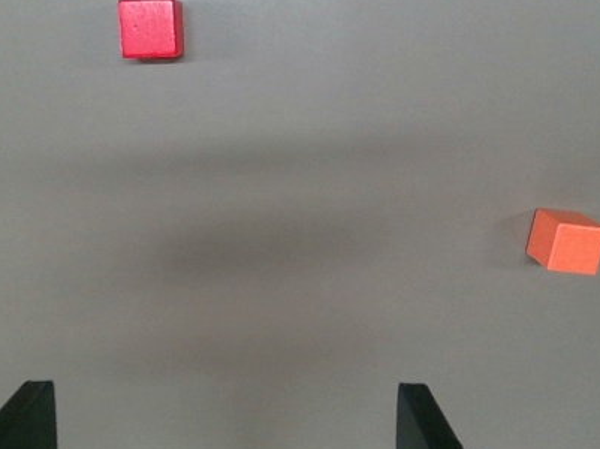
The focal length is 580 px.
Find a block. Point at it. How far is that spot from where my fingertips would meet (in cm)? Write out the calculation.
Where the fingertips would meet: at (228, 396), depth ≈ 16.4 cm
Block: at (567, 241), depth ≈ 54.9 cm
Forward = object depth - fingertip depth = 54.9 - 16.4 = 38.5 cm
Right of the fingertips ≈ 29.8 cm
Down from the fingertips ≈ -0.1 cm
Total distance = √(forward² + right² + down²) = √(38.5² + 29.8² + (-0.1)²) = 48.7 cm
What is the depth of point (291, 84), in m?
0.558
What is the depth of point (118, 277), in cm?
60.3
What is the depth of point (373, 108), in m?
0.564
